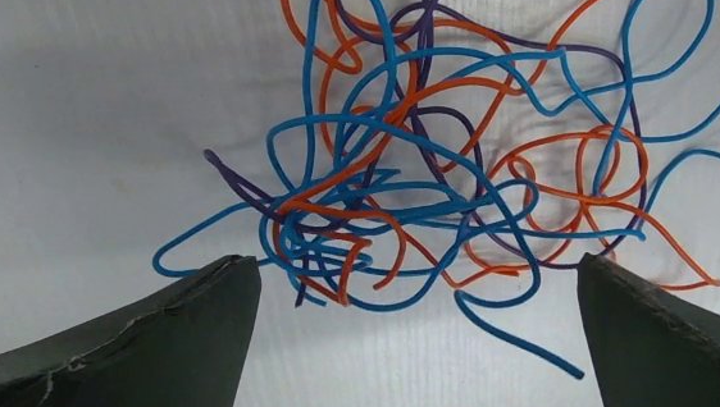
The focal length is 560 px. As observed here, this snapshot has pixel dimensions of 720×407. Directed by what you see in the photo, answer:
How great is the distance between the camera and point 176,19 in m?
0.153

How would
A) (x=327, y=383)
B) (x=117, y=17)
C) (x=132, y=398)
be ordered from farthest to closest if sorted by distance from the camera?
1. (x=327, y=383)
2. (x=117, y=17)
3. (x=132, y=398)

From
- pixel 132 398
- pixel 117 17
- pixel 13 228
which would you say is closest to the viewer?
pixel 132 398

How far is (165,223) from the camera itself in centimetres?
17.6

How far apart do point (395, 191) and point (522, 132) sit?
0.148 ft

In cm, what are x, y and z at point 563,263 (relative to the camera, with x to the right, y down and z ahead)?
(7.5, 2.2, 19.7)

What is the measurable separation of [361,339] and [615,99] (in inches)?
4.74

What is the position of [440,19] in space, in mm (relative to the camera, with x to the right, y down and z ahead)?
(23, -53, 158)

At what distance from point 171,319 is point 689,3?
17.2cm

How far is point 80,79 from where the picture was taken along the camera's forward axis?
0.156m

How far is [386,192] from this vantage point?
17.9cm

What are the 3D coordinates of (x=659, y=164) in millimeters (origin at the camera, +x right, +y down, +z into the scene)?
(105, -14, 185)

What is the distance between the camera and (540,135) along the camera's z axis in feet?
0.578

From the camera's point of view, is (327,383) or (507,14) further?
(327,383)

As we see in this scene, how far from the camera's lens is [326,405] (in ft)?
0.692

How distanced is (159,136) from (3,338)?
0.276 ft

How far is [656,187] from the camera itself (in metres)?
0.189

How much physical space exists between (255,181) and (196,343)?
6.8 centimetres

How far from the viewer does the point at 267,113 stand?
6.49 inches

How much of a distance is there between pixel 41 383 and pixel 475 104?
5.29 inches

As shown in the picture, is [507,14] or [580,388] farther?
[580,388]

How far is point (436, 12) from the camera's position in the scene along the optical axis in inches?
6.21
